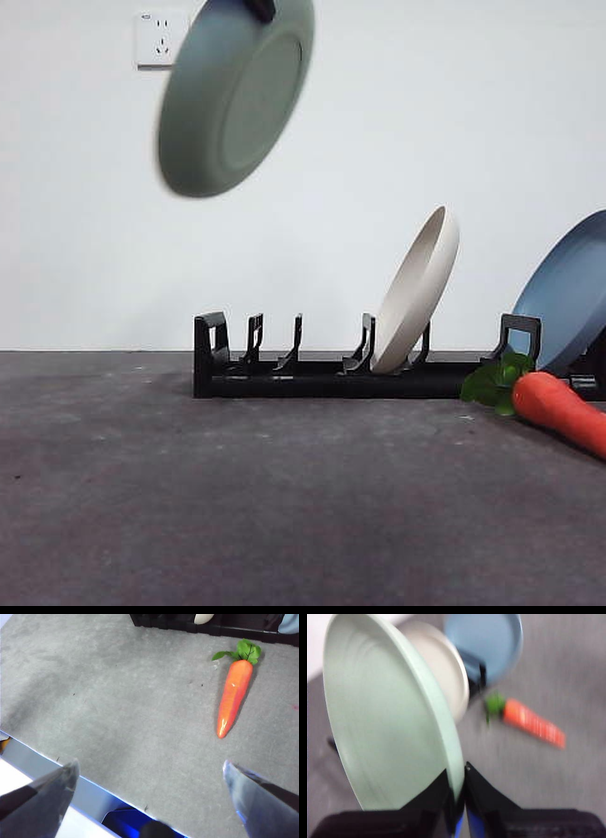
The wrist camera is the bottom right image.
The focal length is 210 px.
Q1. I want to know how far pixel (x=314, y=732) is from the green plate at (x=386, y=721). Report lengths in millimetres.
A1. 430

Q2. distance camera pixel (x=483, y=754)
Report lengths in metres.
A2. 0.436

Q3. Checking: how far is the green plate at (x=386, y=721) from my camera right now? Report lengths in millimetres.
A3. 176

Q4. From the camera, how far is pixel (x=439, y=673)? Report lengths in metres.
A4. 0.408

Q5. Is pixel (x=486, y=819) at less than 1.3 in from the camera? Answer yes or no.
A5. No.

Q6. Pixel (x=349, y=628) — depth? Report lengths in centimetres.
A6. 16.0

